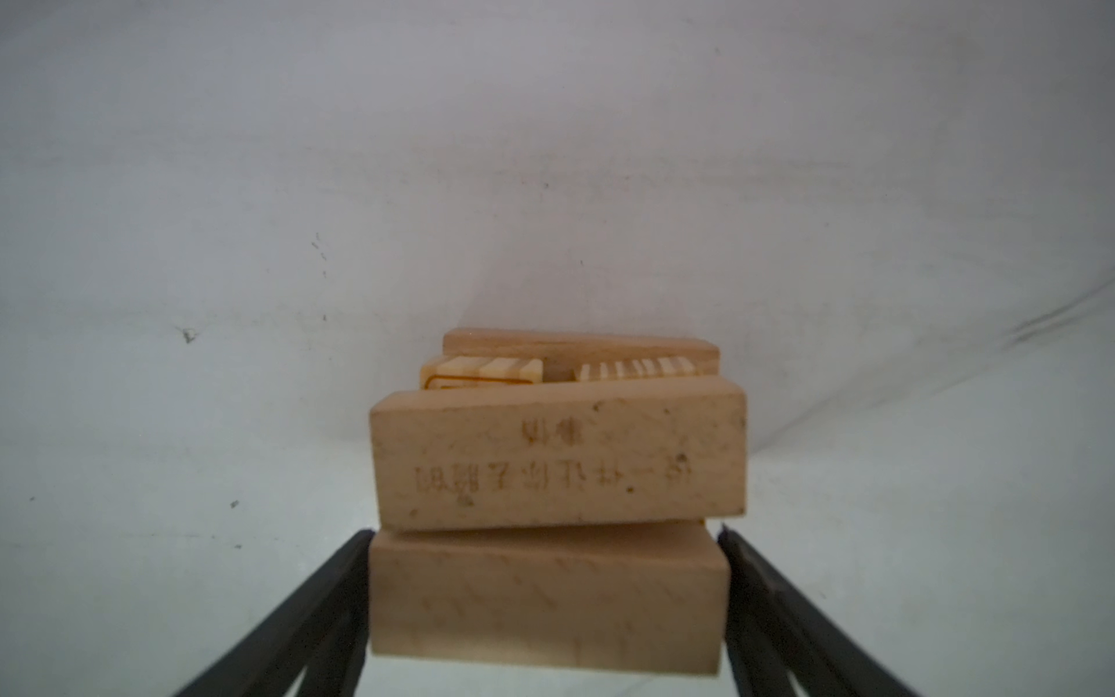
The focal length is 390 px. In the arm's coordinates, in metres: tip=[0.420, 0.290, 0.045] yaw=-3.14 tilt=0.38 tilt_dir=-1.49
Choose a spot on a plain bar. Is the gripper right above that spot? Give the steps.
Plain bar: at (546, 597)
Where the gripper would land: (540, 552)
Error right in the image: about 0.002 m
Error up in the image: about -0.001 m
Image right, in the arm's axes = (cos(yaw), sin(yaw)) = (cos(-3.14), sin(-3.14)) = (-1.000, -0.002)
Image up, in the arm's axes = (-sin(yaw), cos(yaw)) = (0.002, -1.000)
Move = error right * image right + error up * image up = 0.002 * (-1.000, -0.002) + (-0.001) * (0.002, -1.000) = (-0.002, 0.001) m
Target = tip + move = (0.420, 0.290) + (-0.002, 0.001) = (0.418, 0.291) m
Length of the move = sqrt((-0.002)^2 + 0.001^2) = 0.002 m
Lined up (within 0.02 m)? 0.002 < 0.02, so yes
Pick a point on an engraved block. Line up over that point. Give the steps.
Engraved block: at (558, 457)
Where the gripper would land: (540, 552)
Error right in the image: about 0.004 m
Error up in the image: about 0.027 m
Image right, in the arm's axes = (cos(yaw), sin(yaw)) = (cos(-3.14), sin(-3.14)) = (-1.000, -0.002)
Image up, in the arm's axes = (-sin(yaw), cos(yaw)) = (0.002, -1.000)
Move = error right * image right + error up * image up = 0.004 * (-1.000, -0.002) + 0.027 * (0.002, -1.000) = (-0.004, -0.027) m
Target = tip + move = (0.420, 0.290) + (-0.004, -0.027) = (0.416, 0.263) m
Length of the move = sqrt((-0.004)^2 + (-0.027)^2) = 0.027 m
Lined up already (within 0.02 m)? 0.027 >= 0.02, so no
